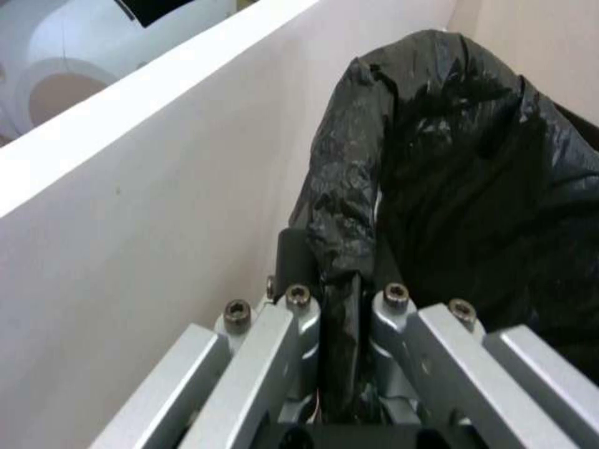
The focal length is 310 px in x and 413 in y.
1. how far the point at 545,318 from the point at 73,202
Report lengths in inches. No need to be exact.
11 in.
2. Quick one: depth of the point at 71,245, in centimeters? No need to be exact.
15 cm.
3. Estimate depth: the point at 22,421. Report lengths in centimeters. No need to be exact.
17 cm.
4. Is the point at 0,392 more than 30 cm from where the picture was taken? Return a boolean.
False
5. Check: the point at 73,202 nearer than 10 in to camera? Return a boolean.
True
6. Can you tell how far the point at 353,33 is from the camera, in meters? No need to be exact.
0.35 m.
